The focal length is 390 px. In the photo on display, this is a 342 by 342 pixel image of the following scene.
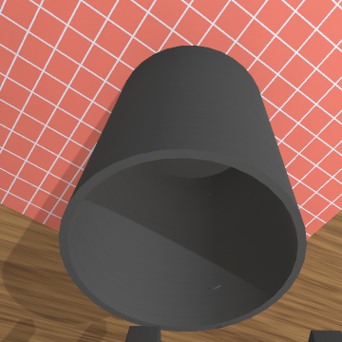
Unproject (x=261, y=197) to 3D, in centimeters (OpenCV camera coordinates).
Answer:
(4.5, 1.3, 19.1)

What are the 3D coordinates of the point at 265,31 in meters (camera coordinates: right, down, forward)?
(0.050, -0.073, 0.202)

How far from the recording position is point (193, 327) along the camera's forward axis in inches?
6.22

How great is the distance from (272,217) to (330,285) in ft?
0.56

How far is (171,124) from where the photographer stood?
0.13 meters

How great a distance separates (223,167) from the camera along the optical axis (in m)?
0.24

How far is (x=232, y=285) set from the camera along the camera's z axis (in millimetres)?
168

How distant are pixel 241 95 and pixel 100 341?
0.28m

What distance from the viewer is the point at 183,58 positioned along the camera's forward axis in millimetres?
190

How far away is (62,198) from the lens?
27.0cm

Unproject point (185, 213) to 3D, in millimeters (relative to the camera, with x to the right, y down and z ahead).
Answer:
(8, 24, 220)

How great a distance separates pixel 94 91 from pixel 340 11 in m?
0.14

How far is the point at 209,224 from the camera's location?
20.8cm

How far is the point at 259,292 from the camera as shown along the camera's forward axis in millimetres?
155

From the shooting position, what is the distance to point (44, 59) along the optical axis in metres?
0.22
